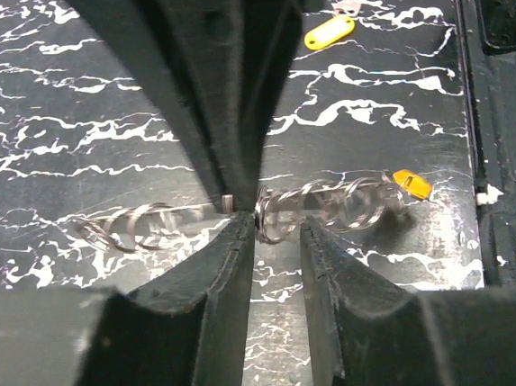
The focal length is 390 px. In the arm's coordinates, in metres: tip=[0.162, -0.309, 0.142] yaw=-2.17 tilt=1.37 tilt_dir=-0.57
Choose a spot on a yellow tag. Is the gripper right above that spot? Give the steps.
Yellow tag: at (321, 37)
Going straight down, the gripper lands at: (309, 289)
Error right in the picture: about 0.020 m
Error up in the picture: about 0.223 m
Picture right, in the arm's axes = (cos(yaw), sin(yaw)) = (cos(-2.17), sin(-2.17)) = (-0.564, -0.826)
Picture up, in the arm's axes = (-sin(yaw), cos(yaw)) = (0.826, -0.564)
Move = error right * picture right + error up * picture up = 0.020 * (-0.564, -0.826) + 0.223 * (0.826, -0.564) = (0.173, -0.142) m
Goal = tip + move = (0.162, -0.309) + (0.173, -0.142) = (0.335, -0.451) m
Distance to move = sqrt(0.173^2 + (-0.142)^2) = 0.224 m
Lined up (within 0.02 m)? 0.224 >= 0.02, so no
